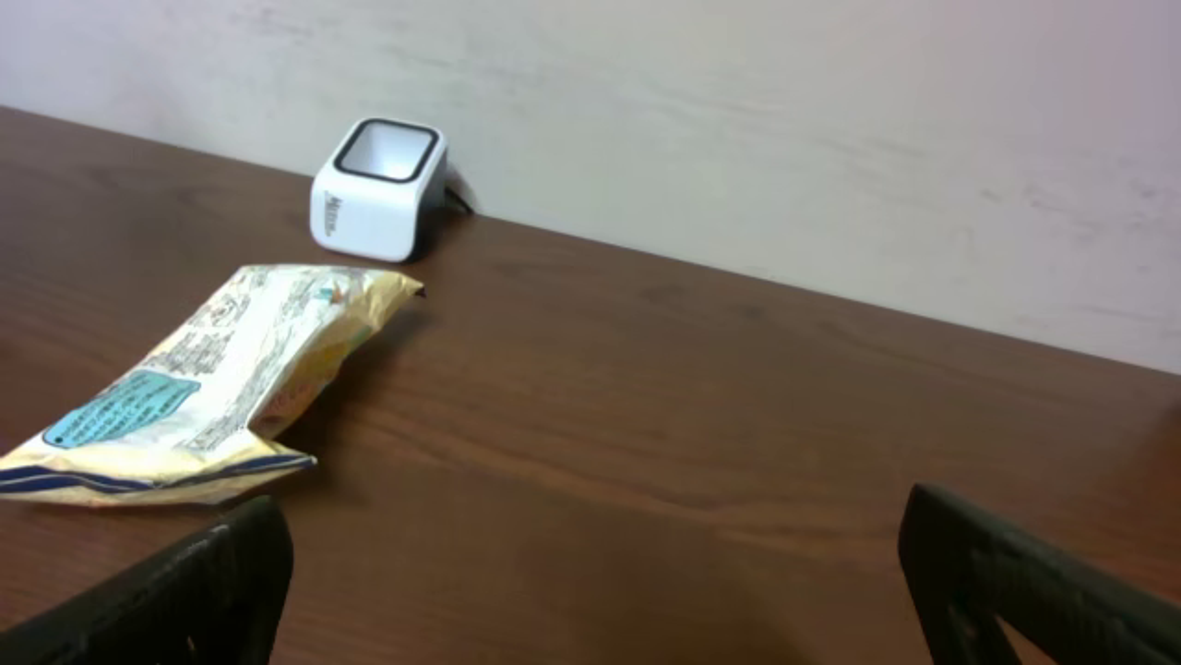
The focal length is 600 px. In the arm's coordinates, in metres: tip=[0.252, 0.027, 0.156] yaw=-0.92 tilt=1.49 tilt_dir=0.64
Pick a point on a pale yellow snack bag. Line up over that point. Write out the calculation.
Pale yellow snack bag: at (167, 442)
Going straight down, the gripper lands: below the picture
Offset right in the picture ≈ -0.160 m
Offset up in the picture ≈ 0.127 m
Picture right, in the arm's axes = (cos(yaw), sin(yaw)) = (cos(-0.92), sin(-0.92)) = (0.606, -0.796)
Picture up, in the arm's axes = (-sin(yaw), cos(yaw)) = (0.796, 0.606)
Move = offset right × picture right + offset up × picture up = -0.160 × (0.606, -0.796) + 0.127 × (0.796, 0.606) = (0.004, 0.204) m
New position = tip + move = (0.252, 0.027) + (0.004, 0.204) = (0.256, 0.231) m
Length of the move = √(0.004² + 0.204²) = 0.204 m
Lined up already (within 0.02 m)? 0.204 ≥ 0.02, so no
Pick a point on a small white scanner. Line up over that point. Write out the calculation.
Small white scanner: at (379, 185)
Going straight down, the gripper lands: below the picture
Offset right in the picture ≈ -0.157 m
Offset up in the picture ≈ 0.410 m
Picture right, in the arm's axes = (cos(yaw), sin(yaw)) = (cos(-0.92), sin(-0.92)) = (0.606, -0.796)
Picture up, in the arm's axes = (-sin(yaw), cos(yaw)) = (0.796, 0.606)
Move = offset right × picture right + offset up × picture up = -0.157 × (0.606, -0.796) + 0.410 × (0.796, 0.606) = (0.231, 0.373) m
New position = tip + move = (0.252, 0.027) + (0.231, 0.373) = (0.483, 0.400) m
Length of the move = √(0.231² + 0.373²) = 0.439 m
Lined up already (within 0.02 m)? 0.439 ≥ 0.02, so no
